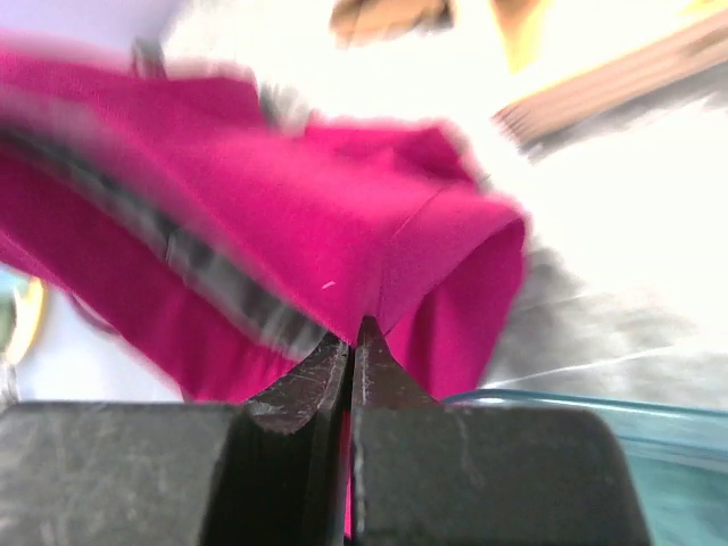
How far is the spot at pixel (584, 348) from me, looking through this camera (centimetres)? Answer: 25.8 cm or so.
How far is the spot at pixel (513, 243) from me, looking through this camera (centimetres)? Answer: 25.5 cm or so.
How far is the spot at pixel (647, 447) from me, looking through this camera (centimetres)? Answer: 23.3 cm or so.
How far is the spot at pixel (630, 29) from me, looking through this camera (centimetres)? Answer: 22.0 cm or so.
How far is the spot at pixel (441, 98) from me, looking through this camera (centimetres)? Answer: 33.9 cm or so.
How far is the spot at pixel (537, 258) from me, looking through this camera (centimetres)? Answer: 28.1 cm or so.
